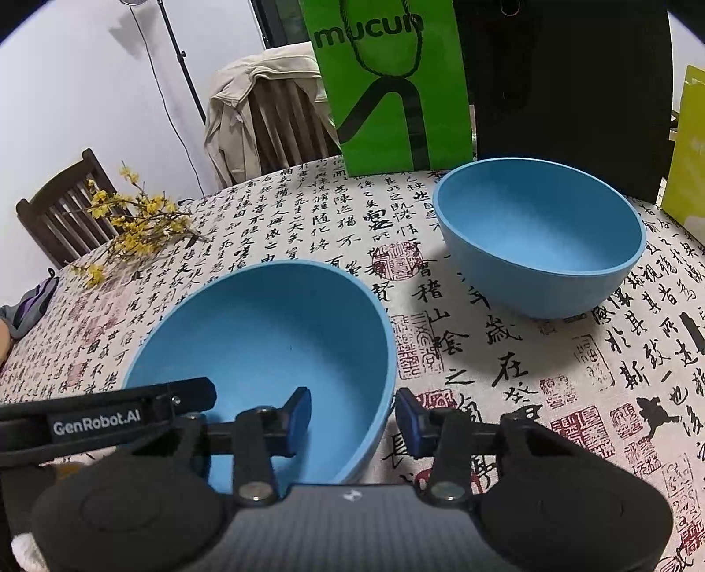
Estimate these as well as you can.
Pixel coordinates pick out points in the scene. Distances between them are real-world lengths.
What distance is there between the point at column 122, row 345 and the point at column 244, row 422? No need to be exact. Around 0.31 metres.
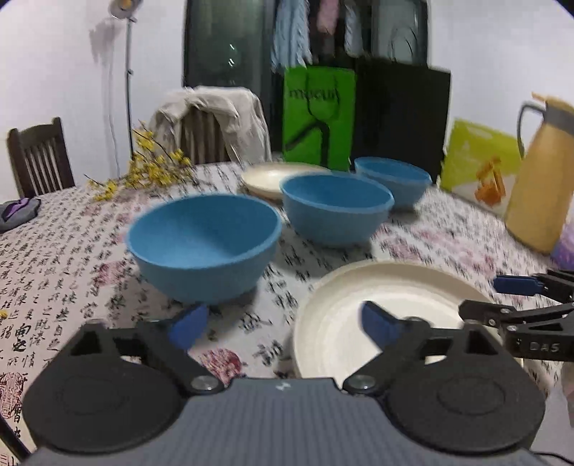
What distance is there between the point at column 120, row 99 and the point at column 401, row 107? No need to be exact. Around 1.67 metres.
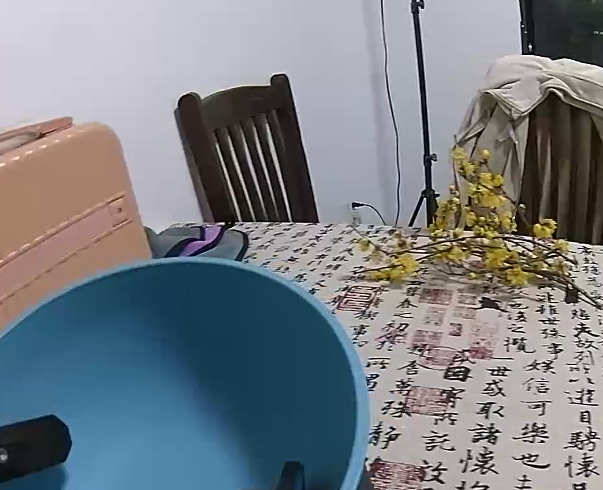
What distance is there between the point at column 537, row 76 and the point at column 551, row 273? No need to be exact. Around 0.79 metres.
